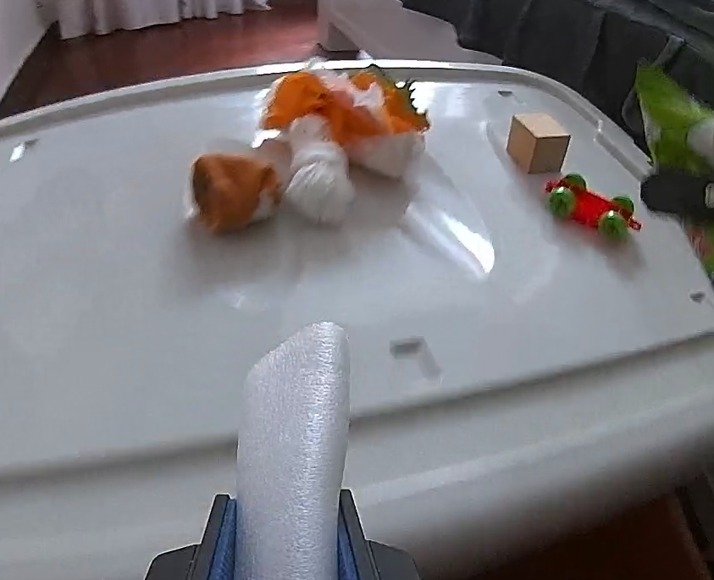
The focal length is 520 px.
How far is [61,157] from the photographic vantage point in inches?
14.07

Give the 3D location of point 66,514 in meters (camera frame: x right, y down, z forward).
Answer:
(-0.114, 0.086, 0.168)

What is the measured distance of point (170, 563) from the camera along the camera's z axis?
82 millimetres

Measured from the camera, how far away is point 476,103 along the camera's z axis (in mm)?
465

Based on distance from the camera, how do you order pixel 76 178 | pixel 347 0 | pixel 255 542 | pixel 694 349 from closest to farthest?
1. pixel 255 542
2. pixel 694 349
3. pixel 76 178
4. pixel 347 0

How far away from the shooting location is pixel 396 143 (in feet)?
1.09

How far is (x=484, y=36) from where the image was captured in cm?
68.2

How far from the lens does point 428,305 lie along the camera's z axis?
27.0 centimetres

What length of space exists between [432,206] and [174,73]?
1362 mm

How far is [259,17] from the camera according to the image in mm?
1842

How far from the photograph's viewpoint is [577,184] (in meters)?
0.35

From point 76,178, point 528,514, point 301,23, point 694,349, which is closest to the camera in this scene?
point 528,514

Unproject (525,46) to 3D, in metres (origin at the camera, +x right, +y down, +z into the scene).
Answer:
(0.222, -0.319, 0.599)

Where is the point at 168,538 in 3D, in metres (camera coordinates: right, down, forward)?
(-0.069, 0.090, 0.166)

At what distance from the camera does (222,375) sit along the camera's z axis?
22.5 centimetres

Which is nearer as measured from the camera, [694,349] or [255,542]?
[255,542]

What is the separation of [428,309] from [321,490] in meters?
0.17

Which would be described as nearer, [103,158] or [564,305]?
[564,305]

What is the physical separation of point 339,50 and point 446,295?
1446 mm

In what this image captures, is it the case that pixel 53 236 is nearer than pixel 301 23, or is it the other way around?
pixel 53 236

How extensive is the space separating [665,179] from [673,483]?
0.15m

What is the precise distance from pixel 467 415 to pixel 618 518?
92 millimetres

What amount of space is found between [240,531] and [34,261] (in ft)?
0.82
